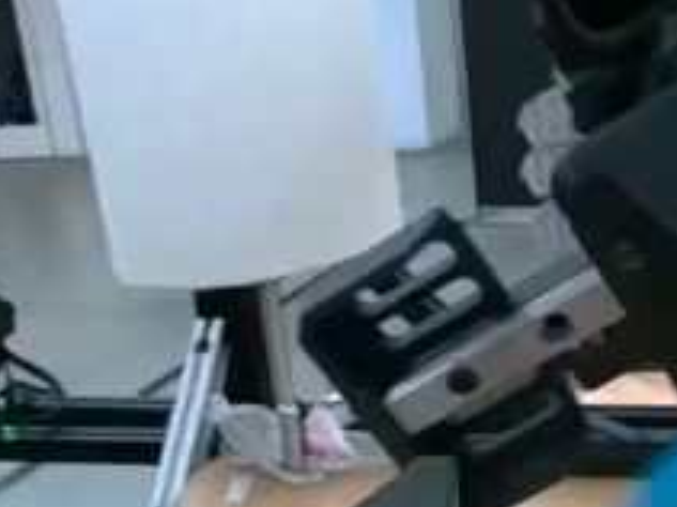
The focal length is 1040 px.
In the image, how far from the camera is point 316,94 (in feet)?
1.72

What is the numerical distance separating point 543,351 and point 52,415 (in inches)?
27.49

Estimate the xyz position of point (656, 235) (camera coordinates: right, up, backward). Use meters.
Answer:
(0.049, 0.003, -0.154)

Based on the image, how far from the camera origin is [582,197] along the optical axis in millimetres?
159

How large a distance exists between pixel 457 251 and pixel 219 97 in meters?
0.35

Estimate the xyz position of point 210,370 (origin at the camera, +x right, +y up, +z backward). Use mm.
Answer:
(-79, -75, -675)

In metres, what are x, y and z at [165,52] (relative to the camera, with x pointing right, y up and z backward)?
(-0.080, 0.095, -0.519)

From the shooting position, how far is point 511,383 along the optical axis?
0.628 ft

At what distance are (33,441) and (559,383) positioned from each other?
0.67m

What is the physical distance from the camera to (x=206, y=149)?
0.52 m

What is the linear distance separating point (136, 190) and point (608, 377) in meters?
0.38

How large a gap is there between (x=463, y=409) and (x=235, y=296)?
18.86 inches

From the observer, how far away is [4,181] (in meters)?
5.65

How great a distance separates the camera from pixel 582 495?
61.3 centimetres

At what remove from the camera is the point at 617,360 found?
0.19m

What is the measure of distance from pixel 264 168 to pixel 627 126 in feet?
1.23

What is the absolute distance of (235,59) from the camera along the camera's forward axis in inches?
20.27

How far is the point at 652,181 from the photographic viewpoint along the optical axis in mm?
152
